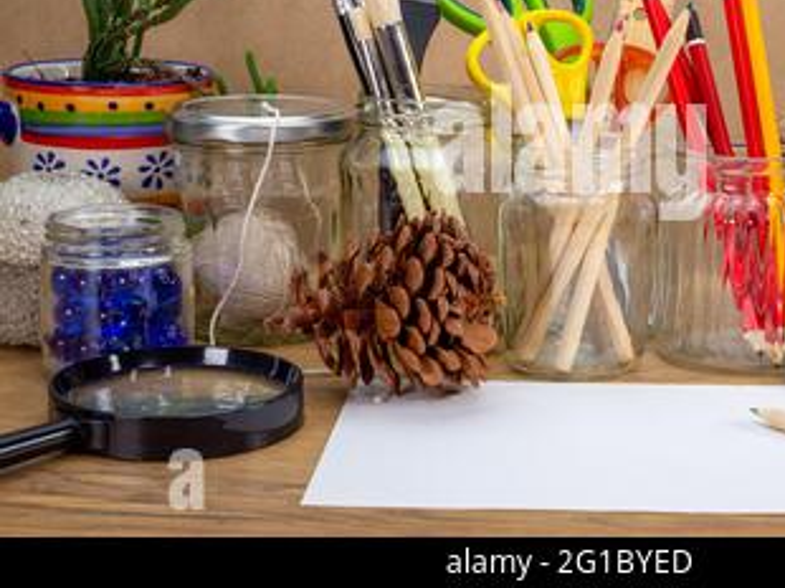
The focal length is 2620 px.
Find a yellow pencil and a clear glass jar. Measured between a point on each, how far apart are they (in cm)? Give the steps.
Yellow pencil: at (768, 133), depth: about 114.5 cm
Clear glass jar: at (274, 211), depth: about 116.4 cm
Gap in the image plane: about 22.0 cm
Depth gap = 116.4 - 114.5 = 1.9 cm
Distance = sqrt(gap in the image plane^2 + depth gap^2) = sqrt(22.0^2 + 1.9^2) = 22.1 cm
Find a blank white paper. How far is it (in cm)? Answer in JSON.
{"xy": [583, 454], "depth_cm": 102.9}
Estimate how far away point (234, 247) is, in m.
1.15
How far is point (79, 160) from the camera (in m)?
1.18
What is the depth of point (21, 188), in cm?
113.6
